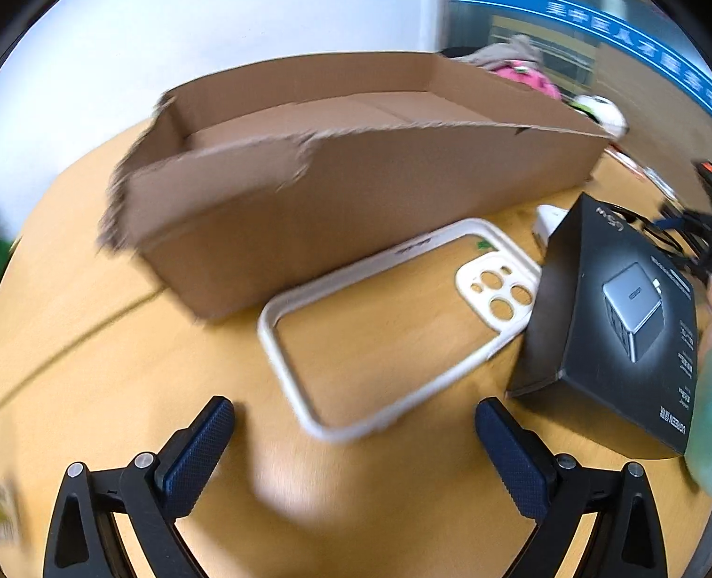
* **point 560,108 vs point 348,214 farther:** Point 560,108
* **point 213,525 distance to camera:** 8 cm
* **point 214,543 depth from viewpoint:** 8 cm
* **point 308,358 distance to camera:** 14 cm
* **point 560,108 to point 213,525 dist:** 51 cm
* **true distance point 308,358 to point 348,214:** 7 cm
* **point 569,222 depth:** 12 cm
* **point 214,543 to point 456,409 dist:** 13 cm
